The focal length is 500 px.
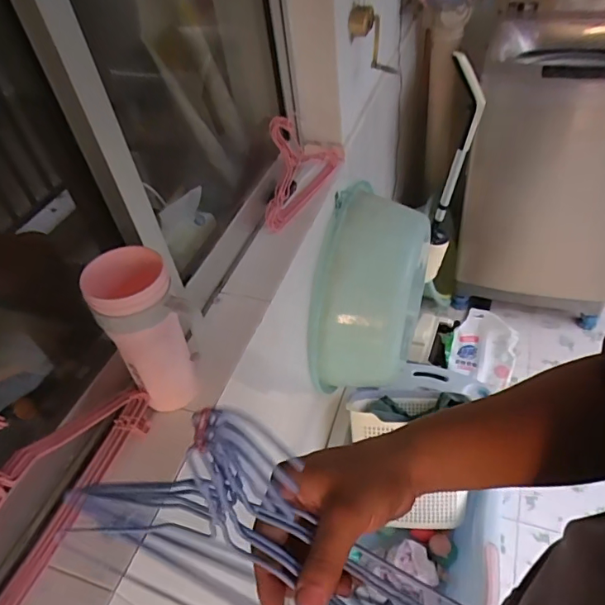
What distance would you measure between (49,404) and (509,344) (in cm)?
139.7

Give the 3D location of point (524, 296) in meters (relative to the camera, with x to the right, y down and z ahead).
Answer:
(0.884, -0.025, 1.989)

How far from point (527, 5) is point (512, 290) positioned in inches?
40.74

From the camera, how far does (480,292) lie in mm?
2059

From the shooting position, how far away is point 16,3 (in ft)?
1.73

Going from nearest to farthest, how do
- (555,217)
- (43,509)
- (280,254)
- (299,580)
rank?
(299,580), (43,509), (280,254), (555,217)

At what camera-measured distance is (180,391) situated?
2.497 ft

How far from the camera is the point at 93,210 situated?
2.331ft

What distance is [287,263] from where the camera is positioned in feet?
3.55

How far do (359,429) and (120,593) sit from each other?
3.356ft

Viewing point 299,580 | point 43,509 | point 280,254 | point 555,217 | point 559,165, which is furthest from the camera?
point 555,217

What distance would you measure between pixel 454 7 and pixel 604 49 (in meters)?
0.57

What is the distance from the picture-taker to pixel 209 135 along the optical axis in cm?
116.3

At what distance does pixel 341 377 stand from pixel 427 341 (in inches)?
29.98

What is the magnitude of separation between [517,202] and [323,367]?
985mm

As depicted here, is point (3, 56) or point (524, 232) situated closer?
point (3, 56)

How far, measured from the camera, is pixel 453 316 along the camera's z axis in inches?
83.32

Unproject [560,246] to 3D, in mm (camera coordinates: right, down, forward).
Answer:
(974, -210, 1885)

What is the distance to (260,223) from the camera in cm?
108.5

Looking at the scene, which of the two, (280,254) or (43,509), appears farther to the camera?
(280,254)

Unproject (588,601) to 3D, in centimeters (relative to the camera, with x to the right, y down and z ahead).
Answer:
(16.6, 17.3, 28.6)

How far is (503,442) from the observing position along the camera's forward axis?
1.267ft

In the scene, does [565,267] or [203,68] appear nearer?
[203,68]
